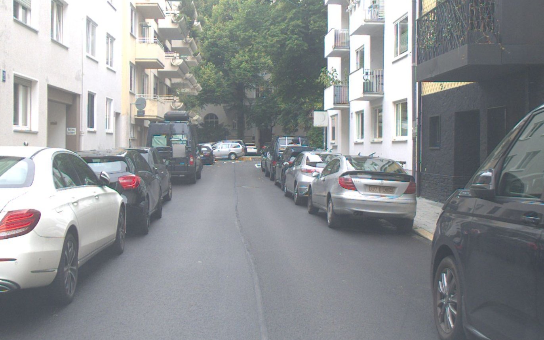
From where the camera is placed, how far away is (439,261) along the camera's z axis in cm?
562

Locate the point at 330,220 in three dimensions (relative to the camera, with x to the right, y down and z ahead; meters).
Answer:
(1.21, 0.99, 13.30)

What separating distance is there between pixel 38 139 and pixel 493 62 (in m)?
12.6

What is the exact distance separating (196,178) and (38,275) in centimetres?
2046

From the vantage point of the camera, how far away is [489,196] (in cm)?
467

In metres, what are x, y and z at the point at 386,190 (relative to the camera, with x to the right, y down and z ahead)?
(2.19, 0.38, 12.41)

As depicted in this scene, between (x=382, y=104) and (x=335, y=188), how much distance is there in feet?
41.5

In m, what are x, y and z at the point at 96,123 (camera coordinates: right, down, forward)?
(-7.20, -1.82, 25.95)

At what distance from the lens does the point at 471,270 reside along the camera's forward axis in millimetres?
4892

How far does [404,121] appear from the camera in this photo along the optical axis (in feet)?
74.3

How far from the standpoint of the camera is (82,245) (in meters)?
6.52

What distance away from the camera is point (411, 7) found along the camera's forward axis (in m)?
21.0

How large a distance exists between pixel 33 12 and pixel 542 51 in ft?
44.7

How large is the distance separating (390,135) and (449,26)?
1085 cm

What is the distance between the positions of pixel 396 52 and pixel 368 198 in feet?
39.4

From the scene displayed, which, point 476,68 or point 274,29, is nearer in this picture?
point 476,68

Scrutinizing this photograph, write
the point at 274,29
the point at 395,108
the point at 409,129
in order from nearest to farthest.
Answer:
the point at 409,129 < the point at 395,108 < the point at 274,29

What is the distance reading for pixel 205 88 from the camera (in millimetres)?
68666

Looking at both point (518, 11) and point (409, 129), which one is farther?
point (409, 129)

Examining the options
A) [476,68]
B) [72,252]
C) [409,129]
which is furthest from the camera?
[409,129]

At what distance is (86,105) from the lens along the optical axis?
23900 millimetres

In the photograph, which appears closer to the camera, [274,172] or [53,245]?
[53,245]

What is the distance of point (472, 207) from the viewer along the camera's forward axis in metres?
5.04
